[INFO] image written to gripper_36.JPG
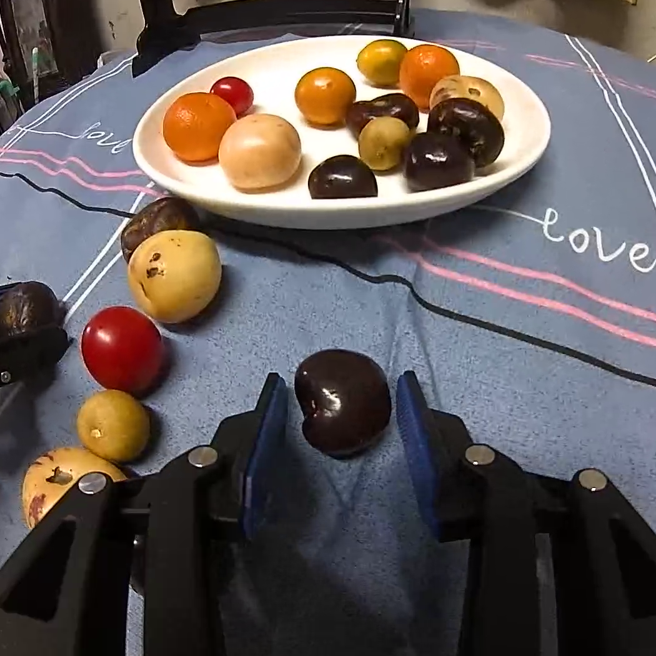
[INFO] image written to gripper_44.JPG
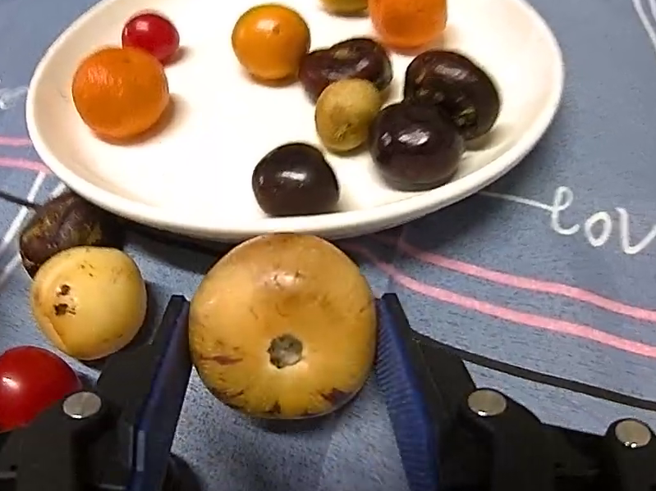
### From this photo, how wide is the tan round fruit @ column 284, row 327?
About 42 mm.

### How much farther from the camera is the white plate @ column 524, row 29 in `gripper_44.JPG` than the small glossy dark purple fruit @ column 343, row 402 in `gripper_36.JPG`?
123 mm.

